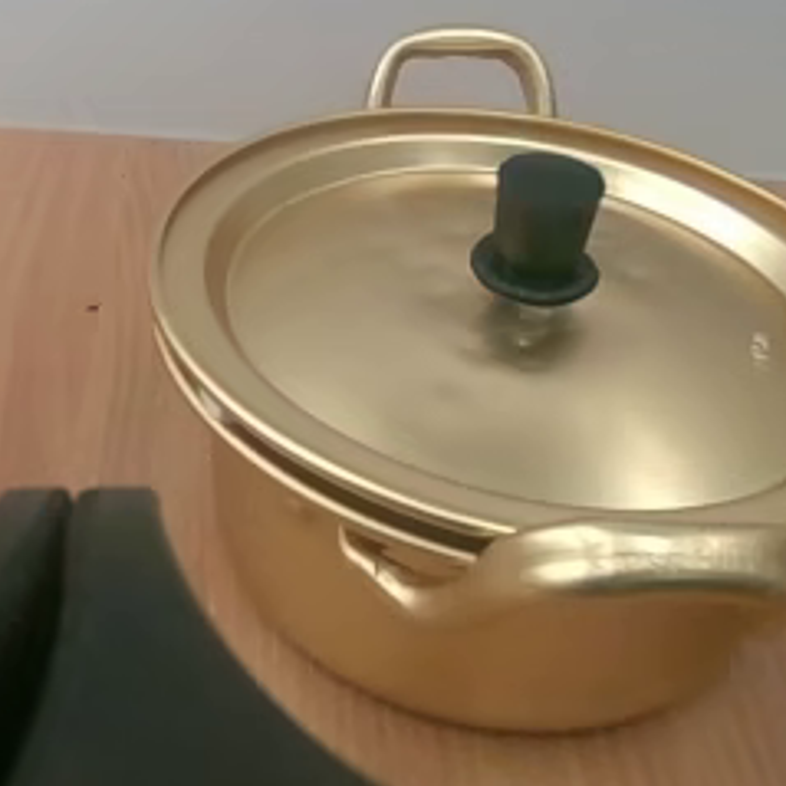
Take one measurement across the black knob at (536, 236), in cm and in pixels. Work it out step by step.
Physical size ~ 3.4 cm
Opposite edges: (531, 303), (543, 152)
Apparent size = sqrt((543 - 531)**2 + (303 - 152)**2) = 151 px
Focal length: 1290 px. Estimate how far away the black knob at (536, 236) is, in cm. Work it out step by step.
Depth = focal length * physical size / apparent size = 1290 * 3.4 / 151 = 29.0 cm
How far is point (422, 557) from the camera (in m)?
0.233
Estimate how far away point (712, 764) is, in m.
0.271
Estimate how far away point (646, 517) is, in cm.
21.7
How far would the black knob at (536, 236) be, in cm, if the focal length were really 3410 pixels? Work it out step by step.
Depth = focal length * physical size / apparent size = 3410 * 3.4 / 151 = 76.8 cm
